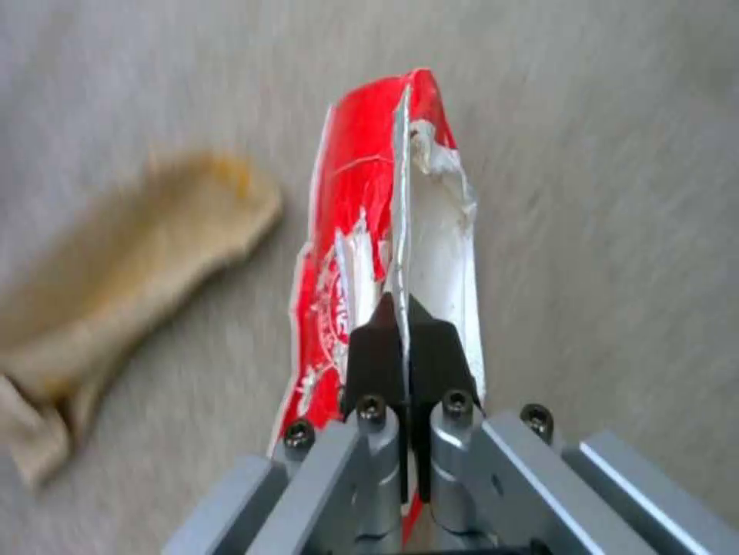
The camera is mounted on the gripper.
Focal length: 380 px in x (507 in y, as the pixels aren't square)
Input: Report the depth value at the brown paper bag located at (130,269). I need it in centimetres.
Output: About 20.7 centimetres.
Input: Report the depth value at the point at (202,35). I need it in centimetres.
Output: About 33.7 centimetres.
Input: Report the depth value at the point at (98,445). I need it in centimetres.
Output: About 21.5 centimetres.
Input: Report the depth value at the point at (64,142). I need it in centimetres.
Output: About 32.2 centimetres.
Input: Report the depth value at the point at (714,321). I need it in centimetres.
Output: About 17.6 centimetres.
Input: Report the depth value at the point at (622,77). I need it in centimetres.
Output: About 23.5 centimetres.
